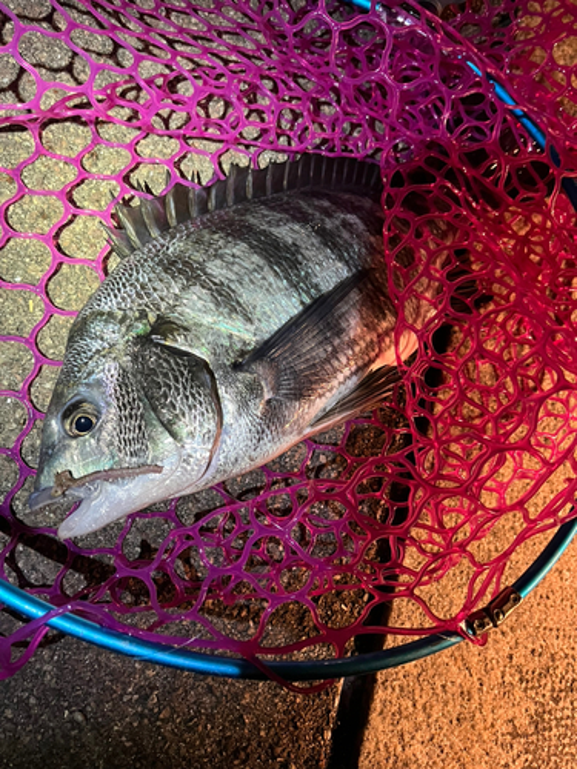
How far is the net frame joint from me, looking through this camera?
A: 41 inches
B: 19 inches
B
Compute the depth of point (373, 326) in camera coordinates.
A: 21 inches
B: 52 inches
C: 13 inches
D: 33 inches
A
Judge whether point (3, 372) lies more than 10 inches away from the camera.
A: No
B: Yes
B
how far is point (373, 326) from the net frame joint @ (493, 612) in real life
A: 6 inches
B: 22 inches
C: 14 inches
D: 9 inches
D
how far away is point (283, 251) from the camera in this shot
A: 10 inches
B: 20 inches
B
